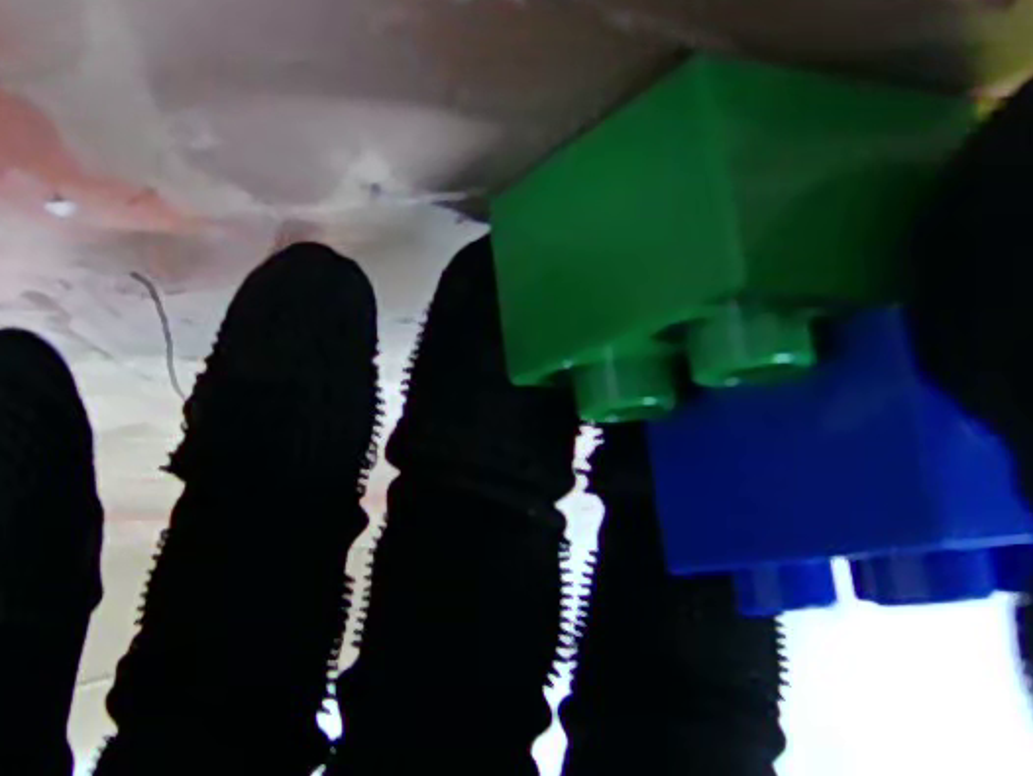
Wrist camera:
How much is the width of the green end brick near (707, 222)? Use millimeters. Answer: Around 24 mm
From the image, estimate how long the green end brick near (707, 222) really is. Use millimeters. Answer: Around 43 mm
